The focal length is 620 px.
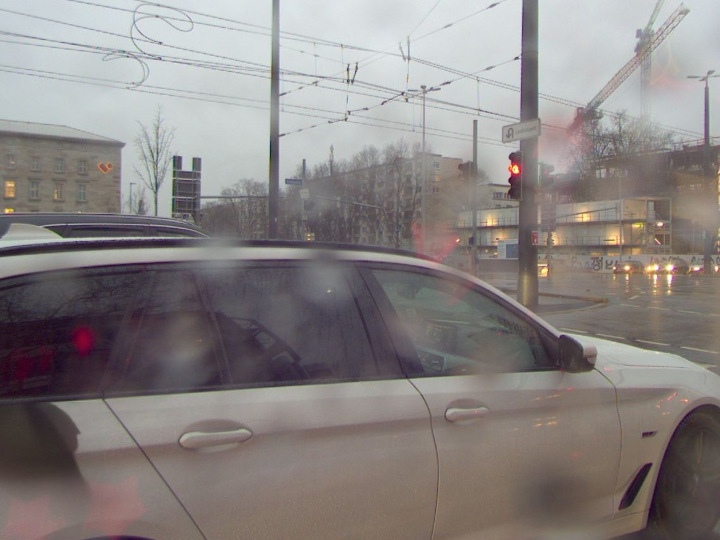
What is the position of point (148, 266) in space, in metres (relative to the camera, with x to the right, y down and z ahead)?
(-0.69, -0.01, 2.01)

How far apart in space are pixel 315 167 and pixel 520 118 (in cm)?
1019

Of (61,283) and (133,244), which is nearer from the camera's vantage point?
(61,283)

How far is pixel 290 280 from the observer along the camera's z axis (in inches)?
90.1

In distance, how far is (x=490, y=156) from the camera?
49.6 ft

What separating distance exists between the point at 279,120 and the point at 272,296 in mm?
21297

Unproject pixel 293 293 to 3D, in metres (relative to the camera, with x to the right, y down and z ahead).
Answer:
(-0.25, 0.08, 2.32)

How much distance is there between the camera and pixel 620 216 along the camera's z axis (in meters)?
75.5

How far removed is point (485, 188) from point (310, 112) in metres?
9.85

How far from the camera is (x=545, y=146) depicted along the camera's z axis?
47.6 ft

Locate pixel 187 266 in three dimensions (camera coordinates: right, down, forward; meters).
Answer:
(-0.59, -0.01, 2.10)

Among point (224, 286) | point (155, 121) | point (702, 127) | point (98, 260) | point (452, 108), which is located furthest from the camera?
point (702, 127)

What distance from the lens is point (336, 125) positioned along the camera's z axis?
22989mm

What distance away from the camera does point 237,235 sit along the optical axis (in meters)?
2.53

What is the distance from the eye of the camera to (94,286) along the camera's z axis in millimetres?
1939

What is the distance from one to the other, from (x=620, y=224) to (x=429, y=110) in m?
67.7

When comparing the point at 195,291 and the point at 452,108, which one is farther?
the point at 452,108

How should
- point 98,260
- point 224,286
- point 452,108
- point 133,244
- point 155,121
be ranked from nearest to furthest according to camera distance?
point 98,260
point 133,244
point 224,286
point 452,108
point 155,121

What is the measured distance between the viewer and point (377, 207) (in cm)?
5361

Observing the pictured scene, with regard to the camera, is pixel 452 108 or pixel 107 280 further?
pixel 452 108

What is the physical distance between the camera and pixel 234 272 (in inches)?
86.4

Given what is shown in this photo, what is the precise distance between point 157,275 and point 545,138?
45.2ft

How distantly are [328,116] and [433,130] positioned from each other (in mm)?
8518
